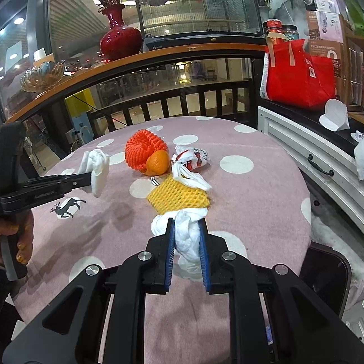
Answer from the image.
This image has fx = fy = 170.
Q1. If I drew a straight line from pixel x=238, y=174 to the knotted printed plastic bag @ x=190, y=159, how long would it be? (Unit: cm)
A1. 9.5 cm

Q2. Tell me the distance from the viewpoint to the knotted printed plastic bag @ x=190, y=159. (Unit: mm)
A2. 293 mm

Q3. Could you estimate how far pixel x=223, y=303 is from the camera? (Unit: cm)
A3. 14.4 cm

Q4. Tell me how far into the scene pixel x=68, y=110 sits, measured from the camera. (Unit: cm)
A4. 100.5 cm

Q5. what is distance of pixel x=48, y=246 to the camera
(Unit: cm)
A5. 23.5 cm

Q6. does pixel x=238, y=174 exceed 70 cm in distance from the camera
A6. no

